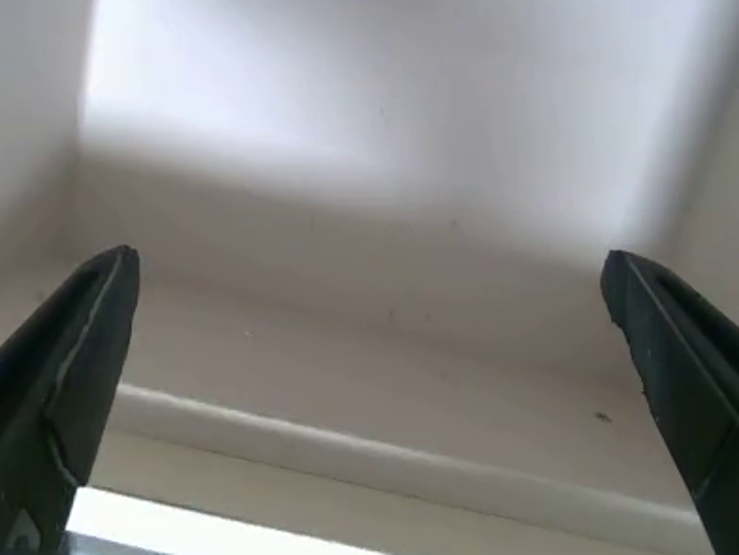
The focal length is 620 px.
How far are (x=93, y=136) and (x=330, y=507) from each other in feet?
0.811

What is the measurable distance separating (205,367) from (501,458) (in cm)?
12.0

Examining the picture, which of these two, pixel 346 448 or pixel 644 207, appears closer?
pixel 346 448

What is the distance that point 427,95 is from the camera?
326mm

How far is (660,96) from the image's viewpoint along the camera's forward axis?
0.324 m

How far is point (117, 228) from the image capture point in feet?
1.124

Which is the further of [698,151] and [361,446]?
[698,151]

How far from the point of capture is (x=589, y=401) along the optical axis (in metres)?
0.311

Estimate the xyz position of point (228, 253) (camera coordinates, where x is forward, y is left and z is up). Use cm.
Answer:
(34.6, 8.1, 1.4)

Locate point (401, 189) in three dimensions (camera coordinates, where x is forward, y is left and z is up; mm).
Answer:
(337, -17, 48)

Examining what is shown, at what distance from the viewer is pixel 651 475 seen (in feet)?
0.808

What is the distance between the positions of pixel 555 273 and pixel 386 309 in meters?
0.095

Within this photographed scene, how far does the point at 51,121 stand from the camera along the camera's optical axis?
1.000 ft

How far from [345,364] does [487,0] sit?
0.196 m

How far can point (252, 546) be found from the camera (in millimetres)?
184

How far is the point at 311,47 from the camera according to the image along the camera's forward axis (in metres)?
0.321

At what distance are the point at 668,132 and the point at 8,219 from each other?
334 millimetres

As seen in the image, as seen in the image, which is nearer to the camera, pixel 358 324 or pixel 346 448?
pixel 346 448

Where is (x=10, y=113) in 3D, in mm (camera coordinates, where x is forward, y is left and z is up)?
(271, 165, 75)

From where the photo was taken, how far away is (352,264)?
0.347 m

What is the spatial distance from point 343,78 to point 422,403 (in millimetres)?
174
